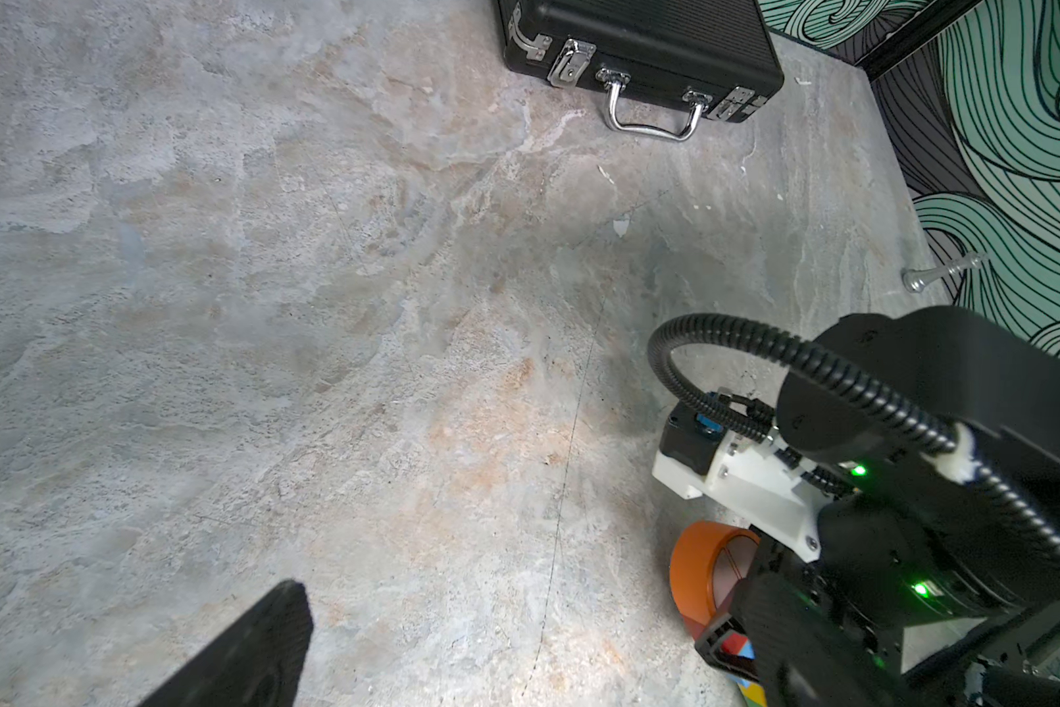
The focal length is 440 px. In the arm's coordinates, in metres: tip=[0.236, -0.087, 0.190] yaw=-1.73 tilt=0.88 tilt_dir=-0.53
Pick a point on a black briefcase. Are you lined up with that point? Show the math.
Black briefcase: at (635, 18)
Going straight down, the gripper lands at: (401, 539)
Error right in the image ~ 0.152 m
Error up in the image ~ 0.383 m
Image right, in the arm's axes = (cos(yaw), sin(yaw)) = (cos(-1.73), sin(-1.73)) = (-0.159, -0.987)
Image up, in the arm's axes = (-sin(yaw), cos(yaw)) = (0.987, -0.159)
Move = error right * image right + error up * image up = 0.152 * (-0.159, -0.987) + 0.383 * (0.987, -0.159) = (0.354, -0.211) m
Goal = tip + move = (0.236, -0.087) + (0.354, -0.211) = (0.590, -0.298) m
Distance to move = sqrt(0.354**2 + (-0.211)**2) = 0.412 m
Lined up (within 0.02 m)? 0.412 >= 0.02, so no
